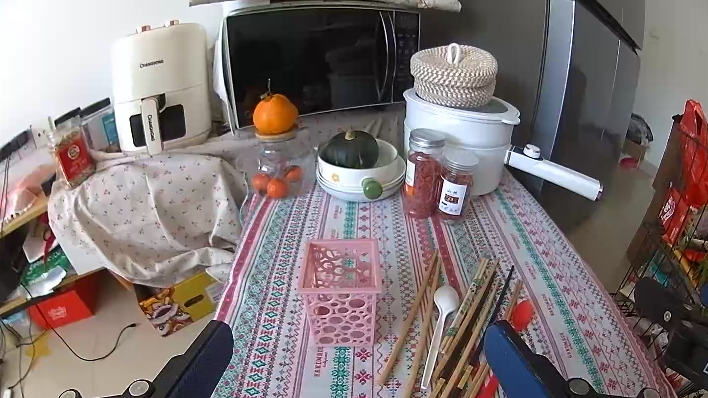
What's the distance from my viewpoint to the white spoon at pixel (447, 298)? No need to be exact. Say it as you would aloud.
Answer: fourteen inches
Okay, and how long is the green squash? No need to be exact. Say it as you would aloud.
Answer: four inches
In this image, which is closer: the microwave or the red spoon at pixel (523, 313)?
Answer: the red spoon
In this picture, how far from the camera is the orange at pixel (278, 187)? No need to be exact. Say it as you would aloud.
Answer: twenty-two inches
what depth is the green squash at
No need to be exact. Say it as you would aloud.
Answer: twenty inches
